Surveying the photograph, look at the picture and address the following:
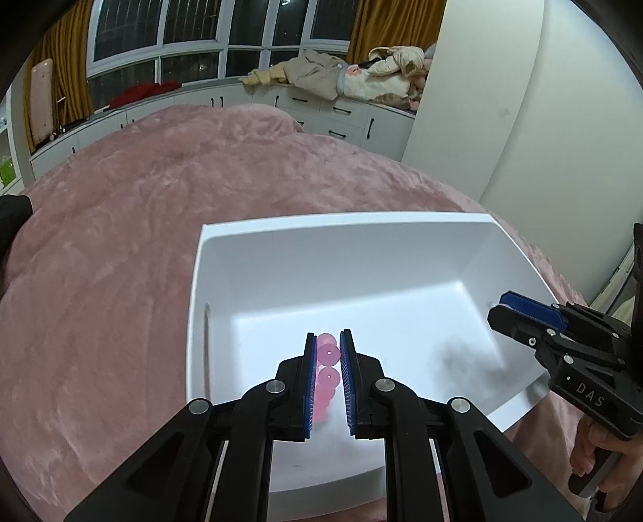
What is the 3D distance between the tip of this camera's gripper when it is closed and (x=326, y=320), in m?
0.11

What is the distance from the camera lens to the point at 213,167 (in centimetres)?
36.5

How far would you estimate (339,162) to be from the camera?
0.45 meters

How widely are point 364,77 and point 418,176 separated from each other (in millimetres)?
1059

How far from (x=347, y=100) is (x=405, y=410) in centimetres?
158.8

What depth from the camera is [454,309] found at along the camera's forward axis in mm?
263

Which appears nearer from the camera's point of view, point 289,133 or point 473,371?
point 473,371

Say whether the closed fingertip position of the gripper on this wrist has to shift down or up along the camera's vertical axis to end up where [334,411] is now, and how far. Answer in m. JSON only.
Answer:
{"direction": "down", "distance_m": 0.072}

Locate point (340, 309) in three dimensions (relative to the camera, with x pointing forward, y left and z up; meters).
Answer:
(0.247, -0.017, -0.033)

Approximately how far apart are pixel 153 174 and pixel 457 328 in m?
0.52

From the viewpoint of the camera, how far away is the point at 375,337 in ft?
0.76

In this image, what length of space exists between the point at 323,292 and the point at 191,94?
5.981 feet

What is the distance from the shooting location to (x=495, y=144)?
665 millimetres

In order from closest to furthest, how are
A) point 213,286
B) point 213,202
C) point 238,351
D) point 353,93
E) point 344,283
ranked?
point 213,286 < point 238,351 < point 344,283 < point 213,202 < point 353,93

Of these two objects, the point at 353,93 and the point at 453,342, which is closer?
the point at 453,342

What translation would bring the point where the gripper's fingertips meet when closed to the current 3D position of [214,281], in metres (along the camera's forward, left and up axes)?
(0.037, 0.079, 0.032)

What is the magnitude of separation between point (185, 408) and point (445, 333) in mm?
251

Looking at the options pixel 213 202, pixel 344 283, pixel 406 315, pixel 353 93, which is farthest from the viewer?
pixel 353 93

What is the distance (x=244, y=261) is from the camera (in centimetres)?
18.1

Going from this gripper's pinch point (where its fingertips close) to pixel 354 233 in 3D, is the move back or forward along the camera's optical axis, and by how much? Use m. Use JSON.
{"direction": "forward", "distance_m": 0.058}

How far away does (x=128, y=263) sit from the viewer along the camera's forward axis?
224 mm

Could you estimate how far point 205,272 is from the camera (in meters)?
0.15

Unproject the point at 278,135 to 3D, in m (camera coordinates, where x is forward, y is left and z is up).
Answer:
(0.507, 0.107, 0.334)

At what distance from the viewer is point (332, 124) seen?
1.37 meters

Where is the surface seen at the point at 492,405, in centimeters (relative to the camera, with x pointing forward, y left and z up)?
(18.3, -17.3, -13.1)

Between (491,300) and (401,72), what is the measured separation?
51.74 inches

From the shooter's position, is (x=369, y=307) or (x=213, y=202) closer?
(x=369, y=307)
